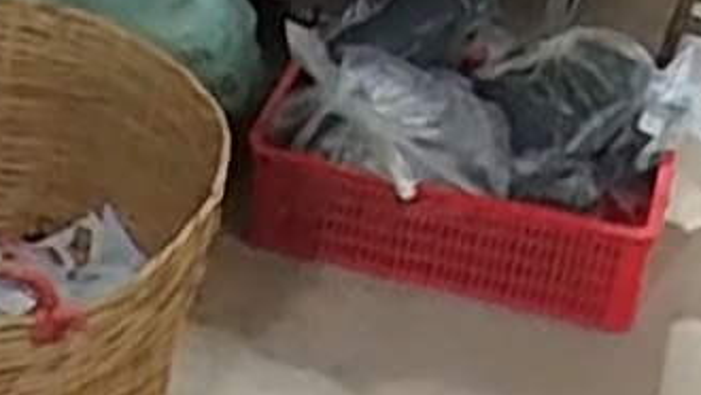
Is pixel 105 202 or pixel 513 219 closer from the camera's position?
pixel 105 202

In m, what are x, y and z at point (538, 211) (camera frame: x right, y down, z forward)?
(0.287, 0.021, 2.337)

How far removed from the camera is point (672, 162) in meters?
2.467

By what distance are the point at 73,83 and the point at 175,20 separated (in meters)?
0.268

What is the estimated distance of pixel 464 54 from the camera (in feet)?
9.382

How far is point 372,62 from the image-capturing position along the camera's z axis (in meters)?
2.405

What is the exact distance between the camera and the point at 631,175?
2.429m

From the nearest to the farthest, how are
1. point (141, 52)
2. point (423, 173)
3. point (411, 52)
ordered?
point (141, 52), point (423, 173), point (411, 52)

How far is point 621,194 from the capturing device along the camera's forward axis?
2.412 m

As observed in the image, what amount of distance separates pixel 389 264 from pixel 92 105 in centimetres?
62.8

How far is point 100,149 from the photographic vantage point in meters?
2.107

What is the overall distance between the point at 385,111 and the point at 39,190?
0.554 m

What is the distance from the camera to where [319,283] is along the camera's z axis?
2451 mm

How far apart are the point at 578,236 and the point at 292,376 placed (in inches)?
20.34

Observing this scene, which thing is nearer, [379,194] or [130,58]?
[130,58]

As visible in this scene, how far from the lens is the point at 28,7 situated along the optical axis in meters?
2.021

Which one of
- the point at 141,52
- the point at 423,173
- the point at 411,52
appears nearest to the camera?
the point at 141,52

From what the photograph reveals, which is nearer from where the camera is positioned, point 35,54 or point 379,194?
point 35,54

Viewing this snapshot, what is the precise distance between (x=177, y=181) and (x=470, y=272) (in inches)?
22.50

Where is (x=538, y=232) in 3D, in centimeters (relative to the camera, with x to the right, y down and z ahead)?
(29.2, 5.5, 237.7)

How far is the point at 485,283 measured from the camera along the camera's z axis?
2.486 m

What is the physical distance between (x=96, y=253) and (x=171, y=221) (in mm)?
114

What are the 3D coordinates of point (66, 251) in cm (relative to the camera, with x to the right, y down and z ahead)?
(-40.7, 7.8, 216.2)
